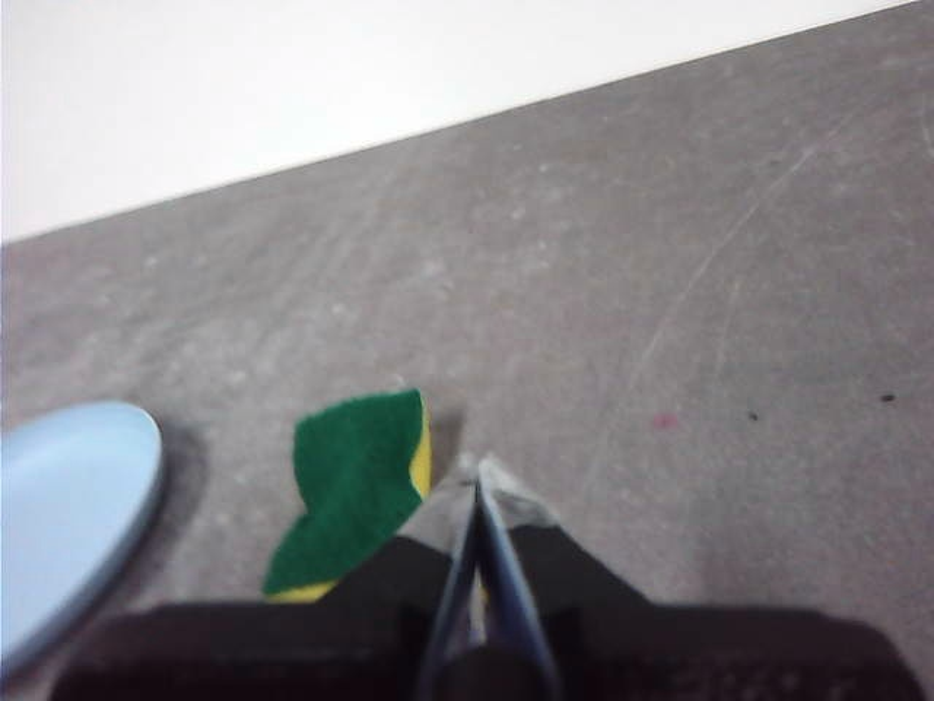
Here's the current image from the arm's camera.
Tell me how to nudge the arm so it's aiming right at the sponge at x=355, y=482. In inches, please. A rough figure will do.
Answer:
Left: 2 in, down: 3 in.
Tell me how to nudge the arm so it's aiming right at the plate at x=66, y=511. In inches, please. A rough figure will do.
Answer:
Left: 9 in, down: 6 in.
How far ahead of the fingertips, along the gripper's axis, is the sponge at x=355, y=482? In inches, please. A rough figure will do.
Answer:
5 in.
